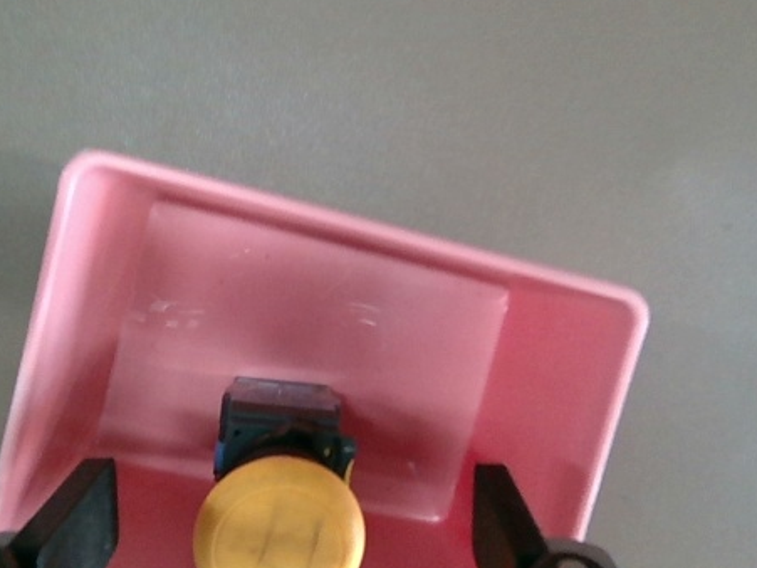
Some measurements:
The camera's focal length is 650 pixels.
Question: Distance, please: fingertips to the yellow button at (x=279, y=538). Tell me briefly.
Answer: From the end effector fingertips to the yellow button at (x=279, y=538) it is 2.1 centimetres.

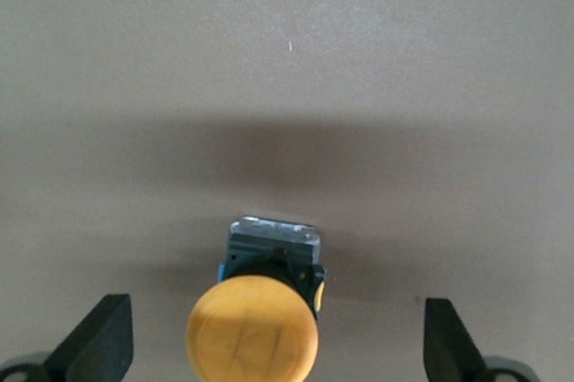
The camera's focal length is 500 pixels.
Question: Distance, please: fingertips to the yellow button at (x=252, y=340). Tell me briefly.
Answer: From the end effector fingertips to the yellow button at (x=252, y=340) it is 2.2 centimetres.

